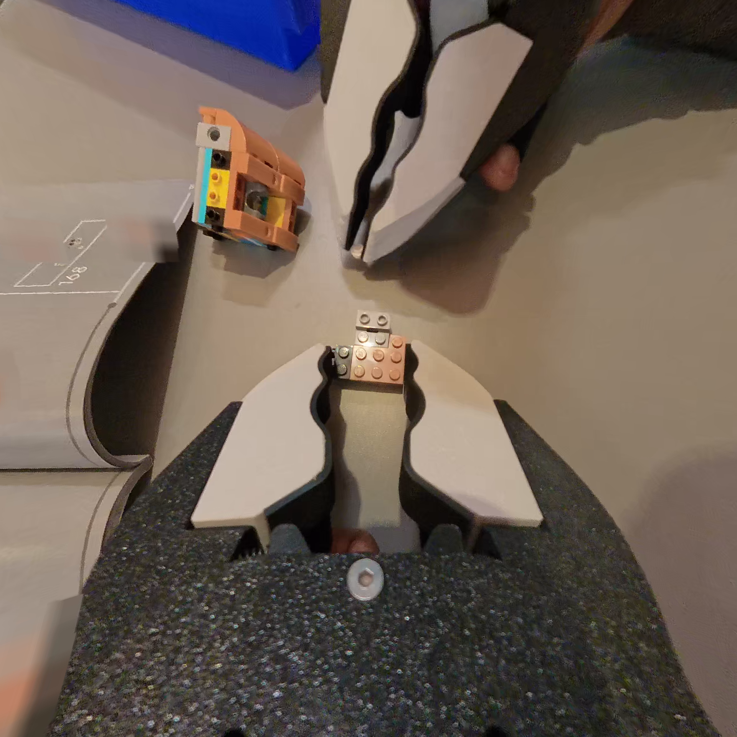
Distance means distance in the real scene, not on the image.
the spot at (625, 40) to the spot at (158, 92) dist: 31.3 cm
the spot at (625, 40) camera range: 20.2 cm
closer: the spot at (579, 236) or the spot at (158, 92): the spot at (579, 236)
the spot at (334, 134) depth from viewpoint: 12.8 cm
depth gap the spot at (86, 71) vs the spot at (648, 96): 3.1 cm
the spot at (650, 574) depth: 12.4 cm
